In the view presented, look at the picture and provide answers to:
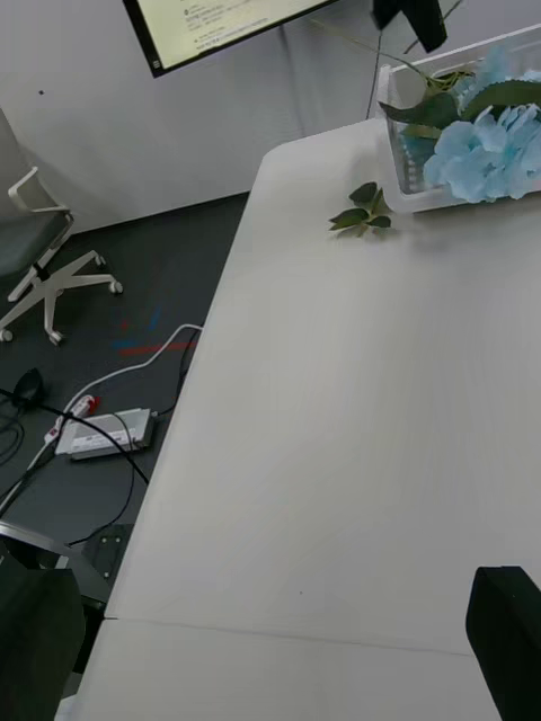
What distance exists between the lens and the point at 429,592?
29.2 cm

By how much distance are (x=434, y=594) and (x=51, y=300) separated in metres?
2.297

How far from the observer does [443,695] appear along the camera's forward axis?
10.02 inches

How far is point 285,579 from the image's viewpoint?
1.074 feet

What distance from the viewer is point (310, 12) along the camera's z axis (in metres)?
1.794

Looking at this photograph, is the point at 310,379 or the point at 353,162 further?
the point at 353,162

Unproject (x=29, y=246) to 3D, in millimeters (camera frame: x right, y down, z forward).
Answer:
(-1041, -515, 1950)

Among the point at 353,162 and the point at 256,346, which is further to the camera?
the point at 353,162

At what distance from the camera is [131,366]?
5.932 ft

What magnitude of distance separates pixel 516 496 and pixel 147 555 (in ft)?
0.974

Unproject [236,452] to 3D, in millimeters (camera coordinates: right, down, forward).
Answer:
(-27, 86, 423)

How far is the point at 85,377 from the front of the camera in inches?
73.07

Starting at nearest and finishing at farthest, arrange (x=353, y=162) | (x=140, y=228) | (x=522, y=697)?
1. (x=522, y=697)
2. (x=353, y=162)
3. (x=140, y=228)

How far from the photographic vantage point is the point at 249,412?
1.479 feet

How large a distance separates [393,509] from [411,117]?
1.521ft

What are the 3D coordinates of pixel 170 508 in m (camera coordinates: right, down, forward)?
(-0.086, 0.134, 0.403)

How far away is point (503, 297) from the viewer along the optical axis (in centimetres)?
44.5

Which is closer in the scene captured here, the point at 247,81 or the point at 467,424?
the point at 467,424

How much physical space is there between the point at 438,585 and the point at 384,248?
403 millimetres

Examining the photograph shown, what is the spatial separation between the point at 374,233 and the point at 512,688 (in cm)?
57.0

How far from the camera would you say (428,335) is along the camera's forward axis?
0.443m

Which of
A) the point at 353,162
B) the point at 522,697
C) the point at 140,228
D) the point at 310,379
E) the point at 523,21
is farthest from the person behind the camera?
the point at 140,228

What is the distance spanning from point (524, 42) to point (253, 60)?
1.669 meters
